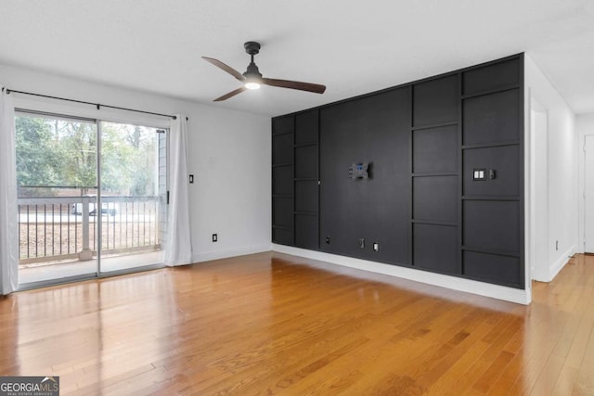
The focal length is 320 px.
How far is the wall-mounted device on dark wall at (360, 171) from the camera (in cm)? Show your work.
Edge pixels: (348, 171), (369, 171)
Physical span ≈ 30.8 cm
Span in pixels = 369 - 348 = 21 px
Depth = focal length · physical span / span in pixels = 320 · 30.8 / 21 = 469.3 cm
